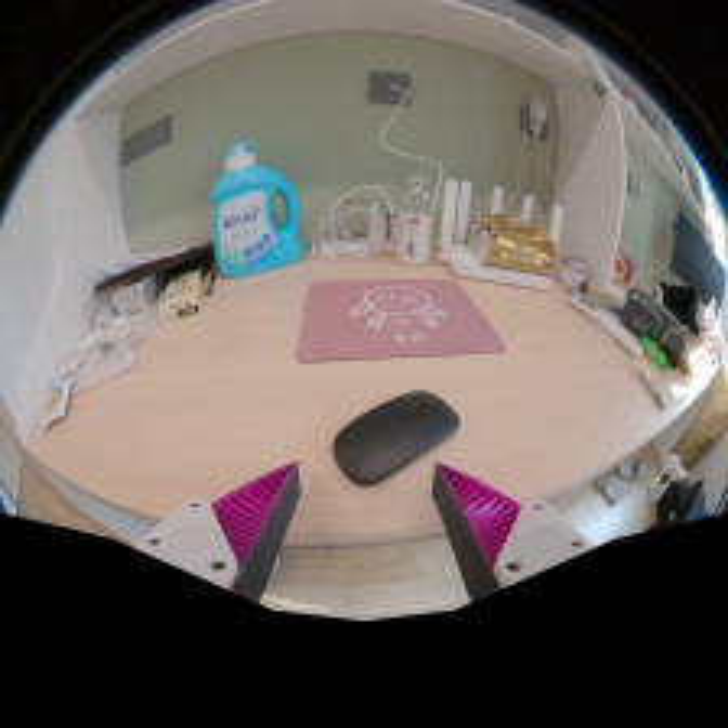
Looking at the spot at pixel 297,404 and the spot at pixel 355,326, what sits nearer the lens is the spot at pixel 297,404.
The distance of the spot at pixel 164,316 from the spot at pixel 355,183 is about 18.5 inches.
The scene depth at the spot at pixel 164,316 is 15.1 inches.
The Euclidean distance from the spot at pixel 385,479 to the spot at pixel 401,173 measures 23.6 inches.
A string stretched from the spot at pixel 235,502 to the spot at pixel 297,404 would measure 6.4 inches.
From the lens, the spot at pixel 355,183 is about 21.0 inches away.
Of the spot at pixel 385,479 and the spot at pixel 401,173, the shallower in depth is the spot at pixel 385,479.
The distance between the lens and the spot at pixel 235,502 is 4.2 inches.
